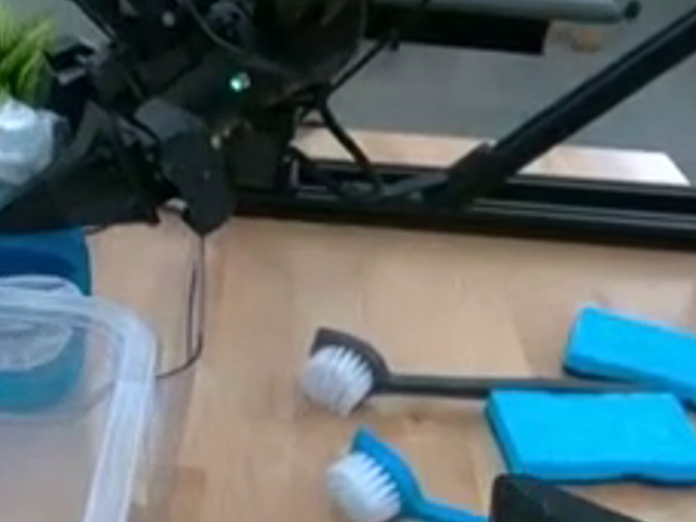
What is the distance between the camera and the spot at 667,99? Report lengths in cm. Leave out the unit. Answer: 351.4
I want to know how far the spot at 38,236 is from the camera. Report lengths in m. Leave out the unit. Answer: 0.467
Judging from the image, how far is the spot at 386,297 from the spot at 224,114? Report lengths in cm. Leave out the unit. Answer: 23.5
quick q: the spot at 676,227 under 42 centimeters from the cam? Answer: No.
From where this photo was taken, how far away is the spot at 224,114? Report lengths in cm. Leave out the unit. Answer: 48.0
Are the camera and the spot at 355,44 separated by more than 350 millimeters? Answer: Yes.
